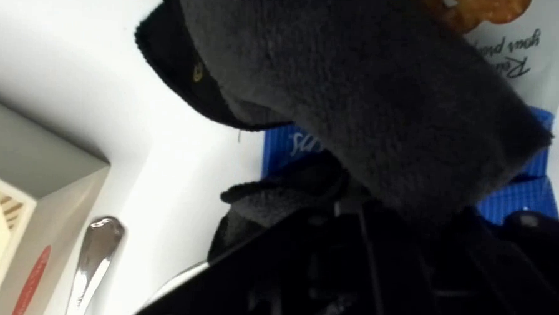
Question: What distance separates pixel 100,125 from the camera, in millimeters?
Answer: About 244 millimeters.

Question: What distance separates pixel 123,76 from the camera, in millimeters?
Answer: About 236 millimeters.

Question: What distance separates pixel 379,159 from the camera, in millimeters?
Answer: About 124 millimeters.

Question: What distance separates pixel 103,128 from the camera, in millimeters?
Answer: About 244 millimeters.

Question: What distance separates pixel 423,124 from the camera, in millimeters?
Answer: About 124 millimeters.

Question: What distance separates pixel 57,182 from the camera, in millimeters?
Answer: About 209 millimeters.

